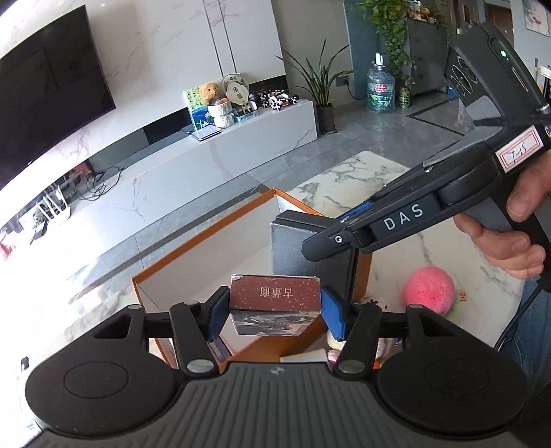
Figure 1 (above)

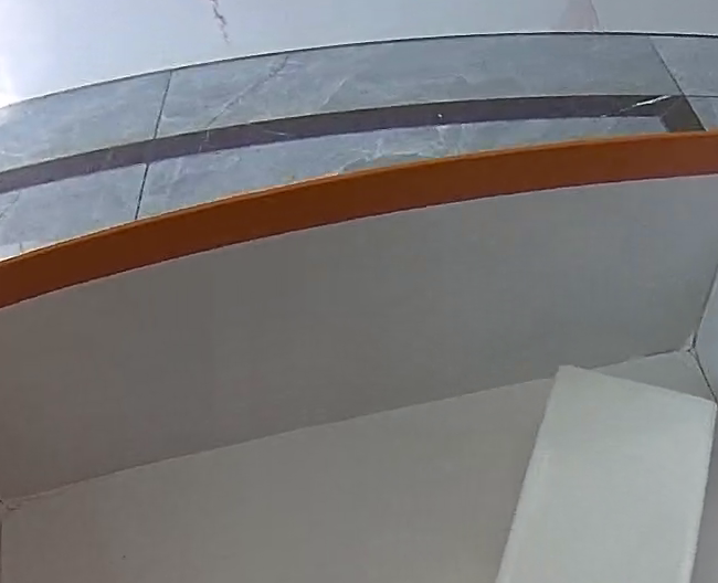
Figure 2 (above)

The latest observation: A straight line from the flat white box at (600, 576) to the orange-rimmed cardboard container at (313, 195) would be 14.1 centimeters long.
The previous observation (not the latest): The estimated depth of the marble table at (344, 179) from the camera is 64.8 centimeters.
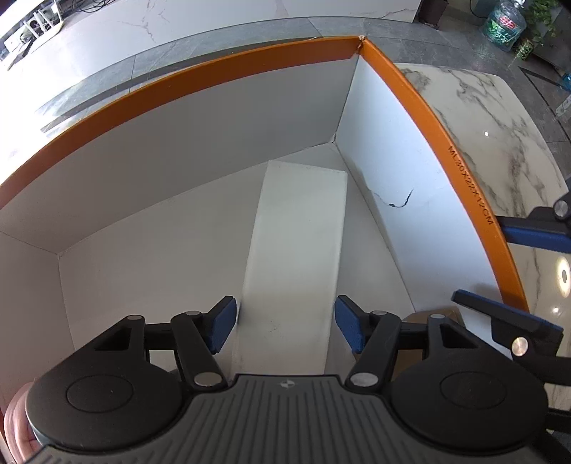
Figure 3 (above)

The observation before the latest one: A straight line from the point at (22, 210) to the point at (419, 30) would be 67.3 centimeters long.
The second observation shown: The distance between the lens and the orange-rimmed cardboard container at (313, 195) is 23.1 centimeters.
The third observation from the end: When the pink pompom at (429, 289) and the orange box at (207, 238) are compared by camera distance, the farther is the orange box.
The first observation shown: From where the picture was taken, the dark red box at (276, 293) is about 14.1 centimeters away.
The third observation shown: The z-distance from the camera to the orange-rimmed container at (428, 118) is 10.6 centimeters.
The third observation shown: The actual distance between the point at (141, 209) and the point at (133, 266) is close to 4.6 centimeters.
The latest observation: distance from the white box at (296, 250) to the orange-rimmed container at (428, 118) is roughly 10.0 centimeters
